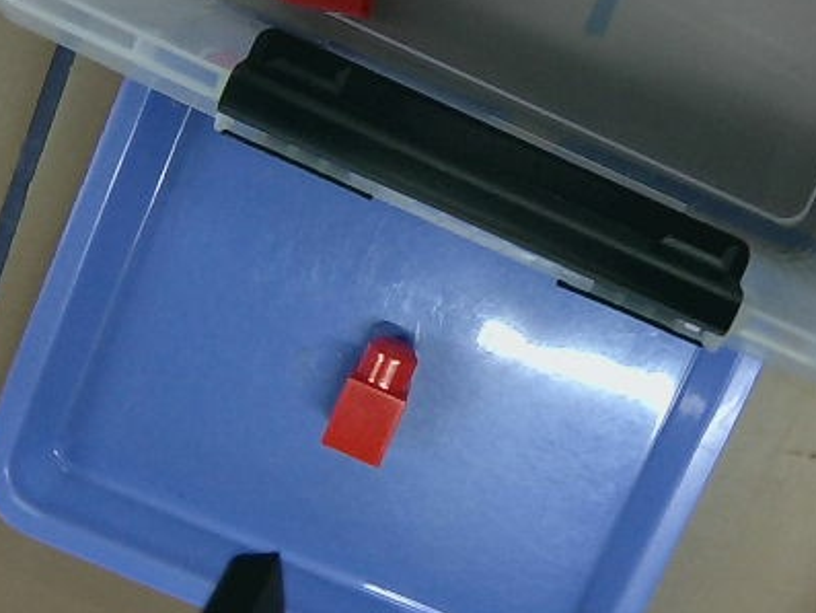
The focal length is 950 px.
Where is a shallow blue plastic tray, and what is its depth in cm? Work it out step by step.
Position in the image: (484, 568)
Edges: (43, 292), (662, 569)
Apparent span = √((662 − 43)² + (569 − 292)²) = 678 px
Physical span ≈ 33.3 cm
Distance = focal length × physical span ÷ apparent span = 950 × 33.3 ÷ 678 = 46.7 cm
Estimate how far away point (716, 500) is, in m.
0.50
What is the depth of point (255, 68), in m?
0.30
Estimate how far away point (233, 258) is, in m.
0.48
